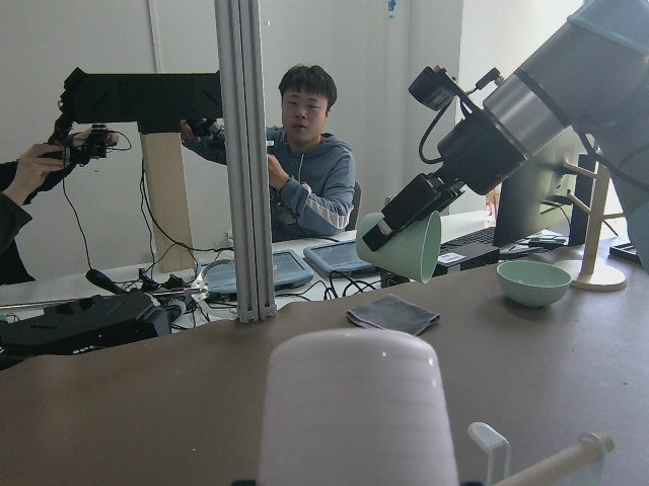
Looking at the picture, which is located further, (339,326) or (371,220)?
(339,326)

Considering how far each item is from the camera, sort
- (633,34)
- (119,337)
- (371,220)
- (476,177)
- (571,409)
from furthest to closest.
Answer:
(119,337), (571,409), (371,220), (476,177), (633,34)

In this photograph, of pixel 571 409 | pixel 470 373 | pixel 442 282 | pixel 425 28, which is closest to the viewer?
pixel 571 409

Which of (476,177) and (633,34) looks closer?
(633,34)

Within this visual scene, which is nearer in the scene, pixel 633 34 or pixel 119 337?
pixel 633 34

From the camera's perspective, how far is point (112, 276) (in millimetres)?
1324

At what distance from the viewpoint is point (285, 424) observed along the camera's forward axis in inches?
5.29

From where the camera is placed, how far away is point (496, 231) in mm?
1143

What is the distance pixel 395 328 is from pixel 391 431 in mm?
693

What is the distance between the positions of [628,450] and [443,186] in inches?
14.87

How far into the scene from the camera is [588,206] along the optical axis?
121.8 centimetres

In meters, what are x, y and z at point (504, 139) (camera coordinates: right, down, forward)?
(0.159, -0.095, 0.419)

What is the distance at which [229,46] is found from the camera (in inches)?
27.63

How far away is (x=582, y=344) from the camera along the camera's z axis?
0.76 m

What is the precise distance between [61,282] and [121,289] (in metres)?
0.29

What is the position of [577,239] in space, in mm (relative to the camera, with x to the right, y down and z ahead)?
(675, -17, 1260)

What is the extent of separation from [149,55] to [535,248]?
82.39 inches

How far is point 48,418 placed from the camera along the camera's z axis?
0.61 metres

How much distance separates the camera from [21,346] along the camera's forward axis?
0.75 meters

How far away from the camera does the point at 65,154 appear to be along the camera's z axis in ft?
4.26

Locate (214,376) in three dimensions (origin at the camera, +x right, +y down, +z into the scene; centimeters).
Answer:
(-16.3, 19.2, 69.4)

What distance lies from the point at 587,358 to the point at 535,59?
50.9 centimetres

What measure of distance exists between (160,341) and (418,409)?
2.411ft
